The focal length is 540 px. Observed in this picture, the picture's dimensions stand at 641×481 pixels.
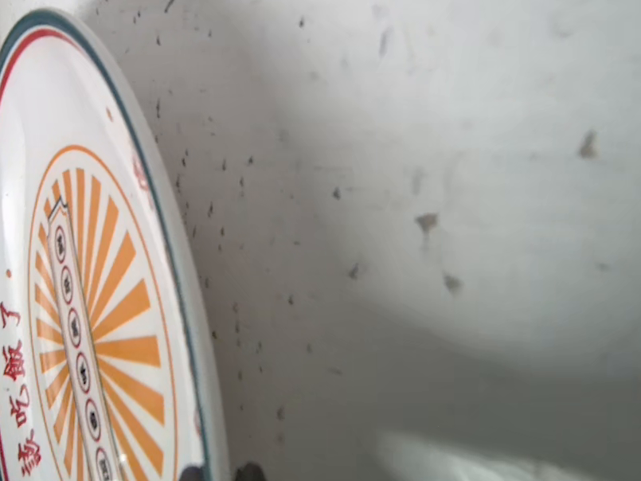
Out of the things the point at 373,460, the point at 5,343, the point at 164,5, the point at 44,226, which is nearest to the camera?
the point at 373,460

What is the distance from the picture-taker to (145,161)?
3.32 inches

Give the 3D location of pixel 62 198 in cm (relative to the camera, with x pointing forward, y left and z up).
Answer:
(15.4, 8.0, 1.2)

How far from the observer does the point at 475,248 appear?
0.087 metres

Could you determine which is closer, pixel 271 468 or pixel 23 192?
pixel 271 468

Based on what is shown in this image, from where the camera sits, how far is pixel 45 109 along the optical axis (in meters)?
0.146

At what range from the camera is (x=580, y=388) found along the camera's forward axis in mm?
82

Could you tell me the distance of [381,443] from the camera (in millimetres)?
103

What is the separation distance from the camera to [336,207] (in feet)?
0.333

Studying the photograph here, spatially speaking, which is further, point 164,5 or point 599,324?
point 164,5

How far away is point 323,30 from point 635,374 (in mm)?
67

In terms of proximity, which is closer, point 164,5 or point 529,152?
point 529,152

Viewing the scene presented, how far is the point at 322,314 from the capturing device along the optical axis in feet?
0.352

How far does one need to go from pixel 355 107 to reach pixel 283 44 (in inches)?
0.85

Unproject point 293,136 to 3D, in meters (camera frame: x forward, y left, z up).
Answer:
(0.106, 0.006, 0.019)

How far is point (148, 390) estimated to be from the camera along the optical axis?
0.129 meters

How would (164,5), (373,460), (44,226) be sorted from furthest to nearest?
(44,226), (164,5), (373,460)

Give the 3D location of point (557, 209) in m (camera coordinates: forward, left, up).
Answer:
(0.079, -0.031, 0.004)

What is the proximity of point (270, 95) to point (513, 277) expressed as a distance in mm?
55

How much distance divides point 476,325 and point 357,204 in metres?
0.026

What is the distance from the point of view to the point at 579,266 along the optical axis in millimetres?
79

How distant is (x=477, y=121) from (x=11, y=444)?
20.6cm

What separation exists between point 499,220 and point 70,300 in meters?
0.131
